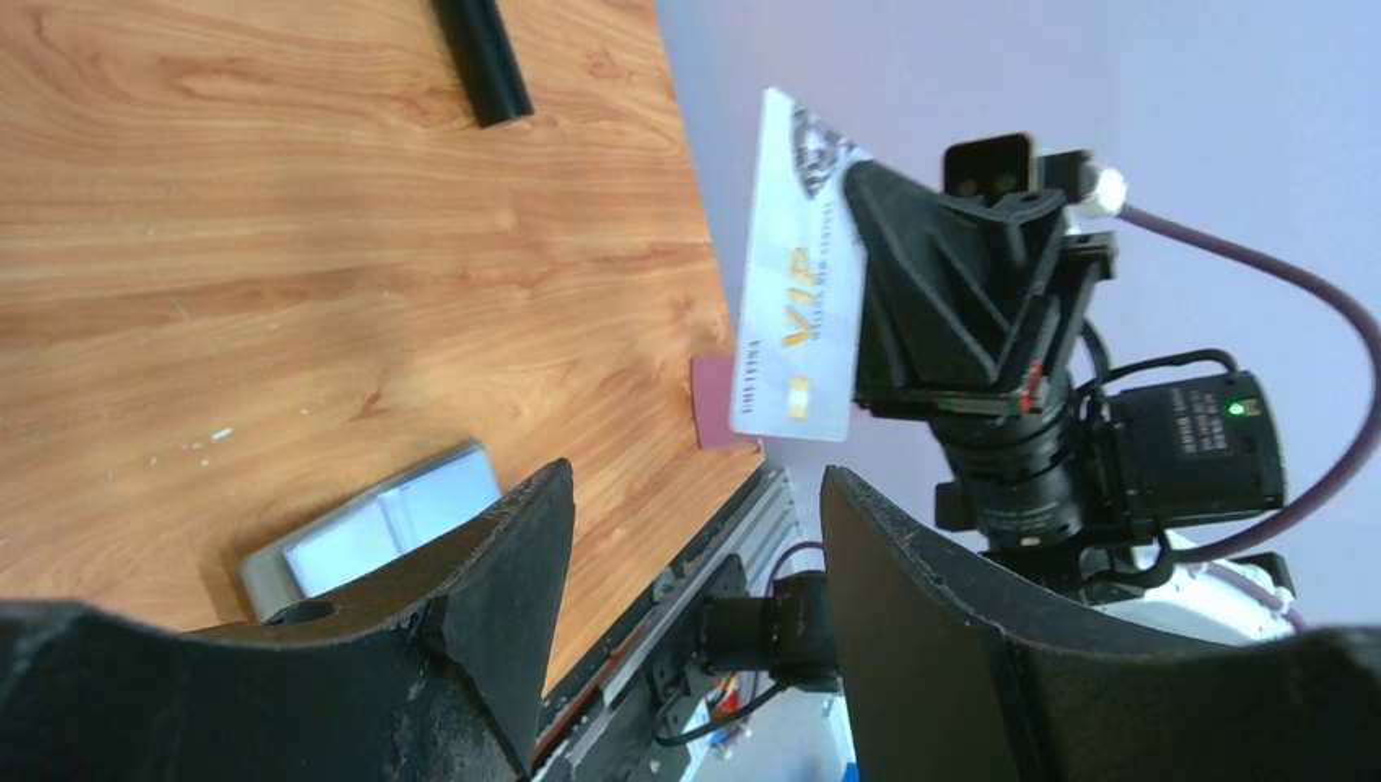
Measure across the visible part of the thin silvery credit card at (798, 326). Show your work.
Real size ≈ 8.4 cm
Edge pixels: (787, 437), (821, 121)
Apparent size = √((821 - 787)² + (437 - 121)²) = 318 px
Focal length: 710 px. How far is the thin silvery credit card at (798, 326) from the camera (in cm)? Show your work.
Depth = focal length · real size / apparent size = 710 · 8.4 / 318 = 18.8 cm
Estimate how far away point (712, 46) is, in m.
0.790
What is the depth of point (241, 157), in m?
0.312
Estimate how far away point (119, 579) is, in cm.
24.7
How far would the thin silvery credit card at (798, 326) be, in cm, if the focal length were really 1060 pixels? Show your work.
Depth = focal length · real size / apparent size = 1060 · 8.4 / 318 = 28.0 cm
